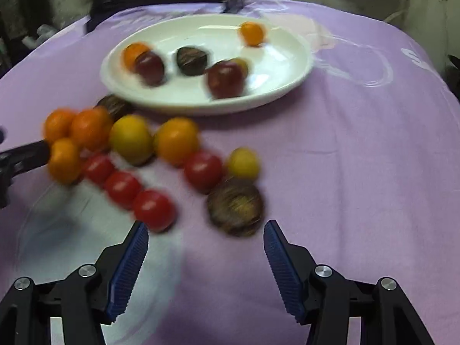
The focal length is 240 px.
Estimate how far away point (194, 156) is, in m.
0.170
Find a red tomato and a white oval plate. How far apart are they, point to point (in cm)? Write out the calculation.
Red tomato: at (152, 207), depth ≈ 15.0 cm
White oval plate: at (281, 62), depth ≈ 27.1 cm
Offset in the image plane ≈ 20.3 cm
Depth offset = 27.1 − 15.0 = 12.1 cm
Total distance = √(offset in the image plane² + depth offset²) = √(20.3² + 12.1²) = 23.6 cm
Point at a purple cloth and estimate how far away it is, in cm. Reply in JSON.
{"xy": [375, 177], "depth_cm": 16.8}
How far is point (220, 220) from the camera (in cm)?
14.6
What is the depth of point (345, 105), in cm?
22.3
